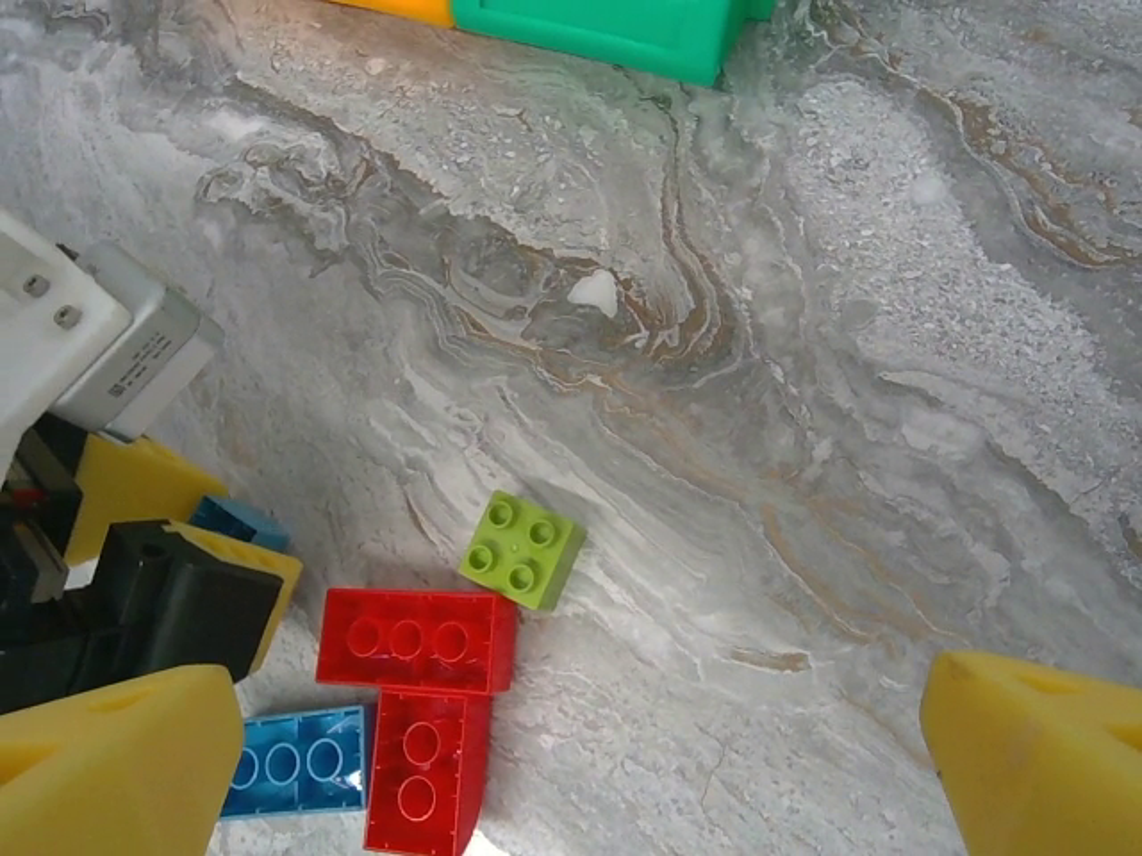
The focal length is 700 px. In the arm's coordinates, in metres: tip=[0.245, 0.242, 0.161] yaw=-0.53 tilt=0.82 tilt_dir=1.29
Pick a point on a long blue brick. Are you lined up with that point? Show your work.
Long blue brick: pixel (295, 762)
Spot straight below the gripper: (699, 683)
Gap right in the image ≈ -0.134 m
Gap up in the image ≈ -0.022 m
Image right, in the arm's axes = (cos(yaw), sin(yaw)) = (cos(-0.53), sin(-0.53)) = (0.863, -0.506)
Image up, in the arm's axes = (-sin(yaw), cos(yaw)) = (0.506, 0.863)
Move = gap right × image right + gap up × image up = -0.134 × (0.863, -0.506) + (-0.022) × (0.506, 0.863) = (-0.127, 0.049) m
Goal = tip + move = (0.245, 0.242) + (-0.127, 0.049) = (0.118, 0.291) m
Length of the move = √((-0.127)² + 0.049²) = 0.136 m
Lined up (within 0.02 m)? 0.136 ≥ 0.02, so no
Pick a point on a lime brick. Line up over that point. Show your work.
Lime brick: pixel (521, 550)
Spot straight below the gripper: (699, 683)
Gap right in the image ≈ -0.054 m
Gap up in the image ≈ 0.044 m
Image right, in the arm's axes = (cos(yaw), sin(yaw)) = (cos(-0.53), sin(-0.53)) = (0.863, -0.506)
Image up, in the arm's axes = (-sin(yaw), cos(yaw)) = (0.506, 0.863)
Move = gap right × image right + gap up × image up = -0.054 × (0.863, -0.506) + 0.044 × (0.506, 0.863) = (-0.024, 0.065) m
Goal = tip + move = (0.245, 0.242) + (-0.024, 0.065) = (0.221, 0.307) m
Length of the move = √((-0.024)² + 0.065²) = 0.069 m
Lined up to begin with (within 0.02 m)? 0.069 ≥ 0.02, so no
